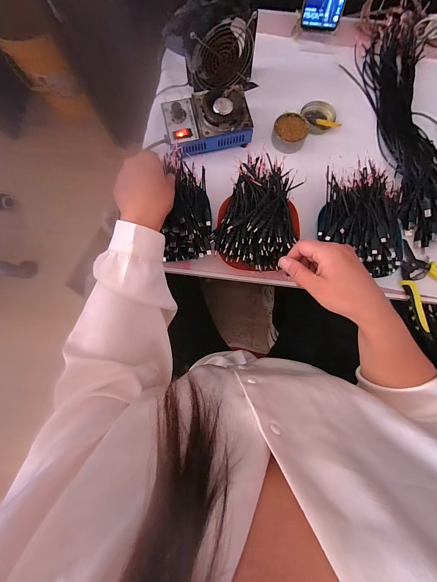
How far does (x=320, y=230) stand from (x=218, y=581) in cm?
42.8

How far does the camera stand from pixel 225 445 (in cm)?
21.5

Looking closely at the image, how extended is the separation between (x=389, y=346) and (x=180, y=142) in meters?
0.439

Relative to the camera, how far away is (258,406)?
259 mm

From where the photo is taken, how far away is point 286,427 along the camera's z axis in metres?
0.239

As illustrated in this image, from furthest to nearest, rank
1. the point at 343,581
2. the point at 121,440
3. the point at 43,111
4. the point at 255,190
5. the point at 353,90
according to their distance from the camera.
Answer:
1. the point at 43,111
2. the point at 353,90
3. the point at 255,190
4. the point at 121,440
5. the point at 343,581

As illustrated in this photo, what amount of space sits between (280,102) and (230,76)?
10.9 cm

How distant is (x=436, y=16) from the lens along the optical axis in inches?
19.53

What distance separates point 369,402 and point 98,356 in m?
0.309

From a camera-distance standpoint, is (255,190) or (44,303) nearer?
(255,190)

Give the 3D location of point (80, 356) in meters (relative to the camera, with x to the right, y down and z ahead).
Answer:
(-0.170, 0.081, 0.321)

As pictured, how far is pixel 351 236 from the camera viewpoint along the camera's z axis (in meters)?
0.392

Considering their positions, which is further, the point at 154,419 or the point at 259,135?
the point at 259,135

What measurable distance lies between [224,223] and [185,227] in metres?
0.068

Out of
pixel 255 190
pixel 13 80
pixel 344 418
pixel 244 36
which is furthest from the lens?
pixel 13 80

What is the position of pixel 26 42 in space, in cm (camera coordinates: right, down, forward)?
(-64.8, -84.1, 88.2)

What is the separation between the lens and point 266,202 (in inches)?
15.53

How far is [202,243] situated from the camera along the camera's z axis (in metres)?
0.409

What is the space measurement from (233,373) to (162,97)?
53.5 centimetres

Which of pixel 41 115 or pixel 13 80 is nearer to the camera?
pixel 13 80

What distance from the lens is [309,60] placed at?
0.530m

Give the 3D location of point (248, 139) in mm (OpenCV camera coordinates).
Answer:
(54, -273, 470)

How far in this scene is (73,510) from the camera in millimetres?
179
